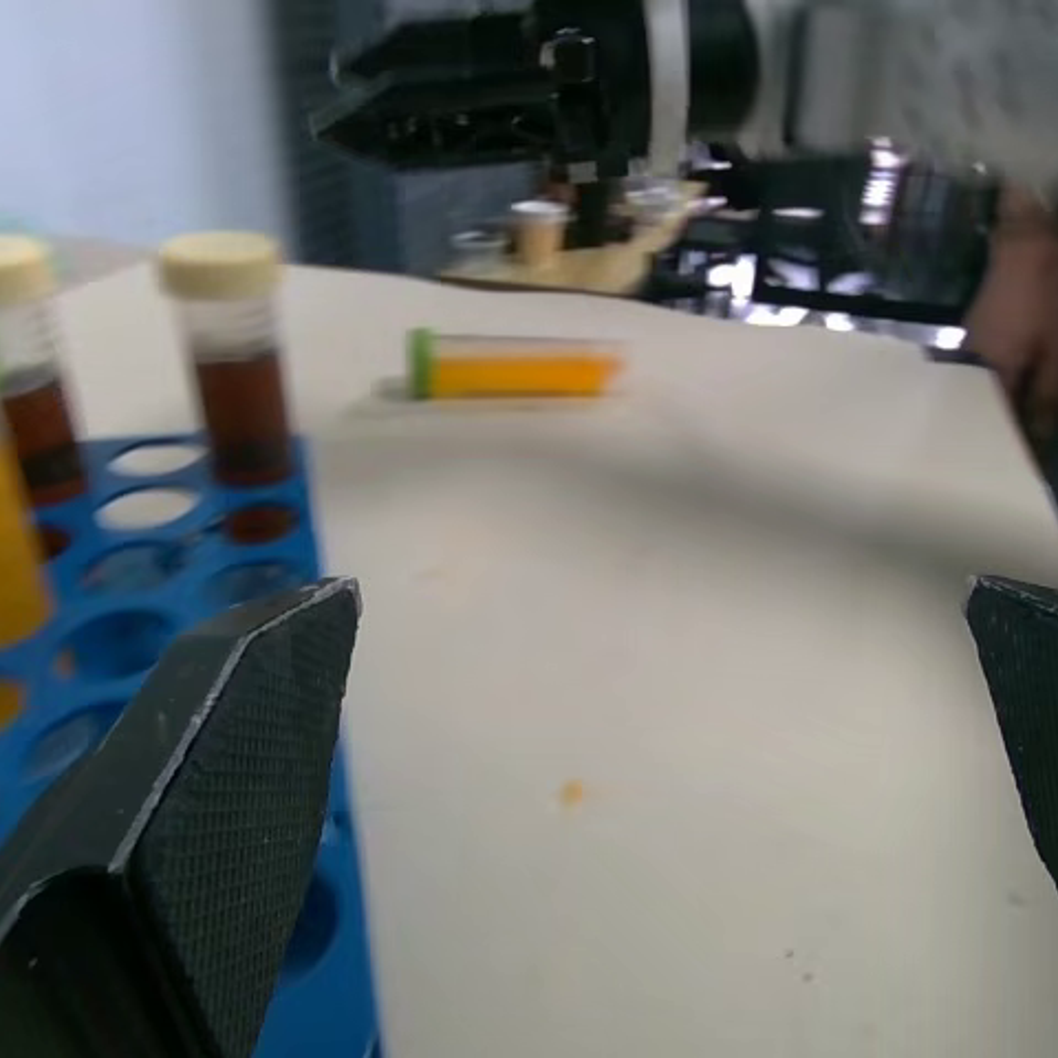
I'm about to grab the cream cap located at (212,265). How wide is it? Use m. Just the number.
0.033
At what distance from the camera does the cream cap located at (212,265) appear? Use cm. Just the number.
24.5
